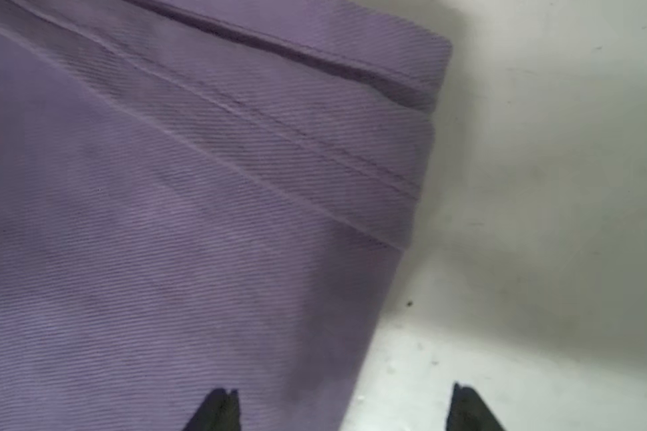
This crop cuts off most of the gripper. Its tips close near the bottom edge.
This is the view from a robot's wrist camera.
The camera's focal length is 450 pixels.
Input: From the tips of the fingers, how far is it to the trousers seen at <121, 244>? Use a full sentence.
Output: Measured from the fingertips, the trousers seen at <121, 244> is 8.5cm away.
